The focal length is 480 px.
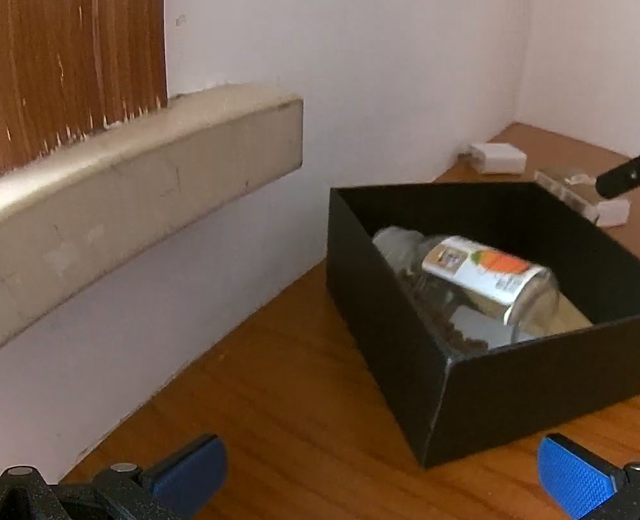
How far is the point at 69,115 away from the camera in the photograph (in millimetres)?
102

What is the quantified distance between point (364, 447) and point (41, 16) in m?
0.163

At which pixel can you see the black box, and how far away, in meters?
[533, 390], 0.140 meters

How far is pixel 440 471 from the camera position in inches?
5.81

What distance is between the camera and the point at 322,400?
6.98 inches

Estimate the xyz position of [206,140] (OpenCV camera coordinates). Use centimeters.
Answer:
(-2.9, -3.1, 11.7)

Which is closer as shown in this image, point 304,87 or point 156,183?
point 156,183

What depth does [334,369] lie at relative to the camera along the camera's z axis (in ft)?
0.628

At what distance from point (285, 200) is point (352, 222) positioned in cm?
4.3

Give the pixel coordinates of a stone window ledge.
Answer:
(87,205)

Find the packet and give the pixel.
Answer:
(565, 187)

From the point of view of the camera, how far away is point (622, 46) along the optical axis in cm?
46.3

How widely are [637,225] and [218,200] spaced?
0.358 metres

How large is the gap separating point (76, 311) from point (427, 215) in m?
0.168

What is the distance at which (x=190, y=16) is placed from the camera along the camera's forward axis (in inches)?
5.31

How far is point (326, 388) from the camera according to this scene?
18.3cm

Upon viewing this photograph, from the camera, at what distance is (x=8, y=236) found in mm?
78

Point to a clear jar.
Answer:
(475,276)

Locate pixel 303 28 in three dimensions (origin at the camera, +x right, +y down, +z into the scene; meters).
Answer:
(-0.010, -0.098, 0.185)

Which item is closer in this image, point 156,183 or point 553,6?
point 156,183

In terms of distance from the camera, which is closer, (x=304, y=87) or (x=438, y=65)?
(x=304, y=87)
